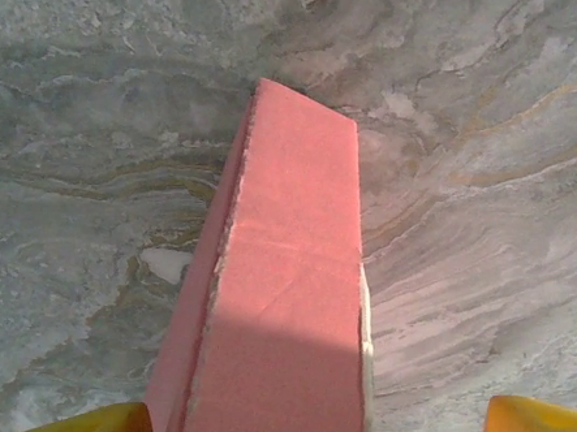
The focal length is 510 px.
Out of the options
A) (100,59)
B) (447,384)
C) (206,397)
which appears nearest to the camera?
(206,397)

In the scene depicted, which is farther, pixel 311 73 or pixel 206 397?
pixel 311 73

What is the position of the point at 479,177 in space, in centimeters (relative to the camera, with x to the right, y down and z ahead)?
(5.2, -1.0, 13.7)

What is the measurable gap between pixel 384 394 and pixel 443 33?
167 mm

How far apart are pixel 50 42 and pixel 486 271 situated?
14.2cm

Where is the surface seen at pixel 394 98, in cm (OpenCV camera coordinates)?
(2.6, -2.9, 12.6)

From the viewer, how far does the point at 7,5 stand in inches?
5.11

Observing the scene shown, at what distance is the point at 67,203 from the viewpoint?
176 millimetres

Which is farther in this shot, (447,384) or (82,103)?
(447,384)

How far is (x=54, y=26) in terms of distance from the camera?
13.1 cm

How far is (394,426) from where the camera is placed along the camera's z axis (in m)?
0.25

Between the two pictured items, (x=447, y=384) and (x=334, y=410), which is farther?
(x=447, y=384)

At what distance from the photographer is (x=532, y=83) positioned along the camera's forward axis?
116 mm

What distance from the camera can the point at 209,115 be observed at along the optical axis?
0.14 m

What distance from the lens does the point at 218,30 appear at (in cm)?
12.3

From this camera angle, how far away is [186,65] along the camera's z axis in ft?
0.43

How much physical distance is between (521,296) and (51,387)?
25.1cm

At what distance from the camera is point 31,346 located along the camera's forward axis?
25.5 cm

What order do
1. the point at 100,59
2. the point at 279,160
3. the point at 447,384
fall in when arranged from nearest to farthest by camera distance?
the point at 279,160 < the point at 100,59 < the point at 447,384

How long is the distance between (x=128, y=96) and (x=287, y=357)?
93mm

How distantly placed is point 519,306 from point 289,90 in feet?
0.36

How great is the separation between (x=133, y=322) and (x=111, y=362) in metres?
0.04

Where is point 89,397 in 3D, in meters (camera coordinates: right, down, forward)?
(-0.111, 0.102, 0.286)
